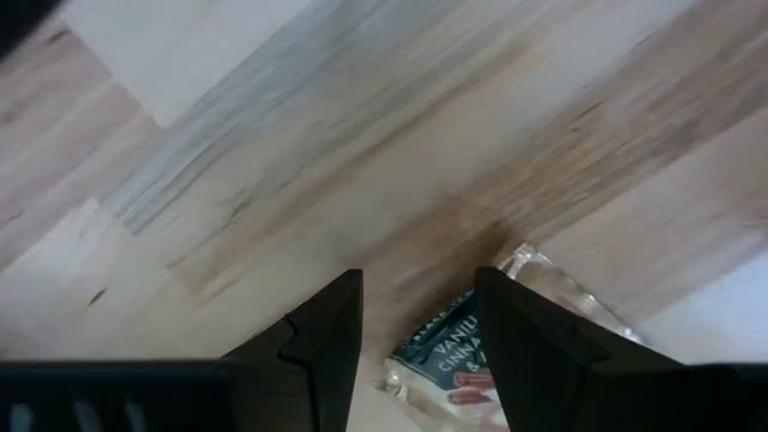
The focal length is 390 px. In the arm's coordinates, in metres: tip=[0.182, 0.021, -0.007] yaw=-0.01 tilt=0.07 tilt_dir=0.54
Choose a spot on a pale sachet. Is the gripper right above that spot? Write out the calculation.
Pale sachet: pixel (462, 359)
Where the gripper would land: (419, 277)
Offset right in the image ≈ 0.015 m
Offset up in the image ≈ -0.029 m
Image right, in the arm's axes = (cos(yaw), sin(yaw)) = (cos(-0.01), sin(-0.01)) = (1.000, -0.010)
Image up, in the arm's axes = (-sin(yaw), cos(yaw)) = (0.010, 1.000)
Move = offset right × image right + offset up × image up = 0.015 × (1.000, -0.010) + (-0.029) × (0.010, 1.000) = (0.015, -0.029) m
Target = tip + move = (0.182, 0.021) + (0.015, -0.029) = (0.197, -0.008) m
Length of the move = √(0.015² + (-0.029)²) = 0.033 m
Lined up (within 0.02 m)? 0.033 ≥ 0.02, so no
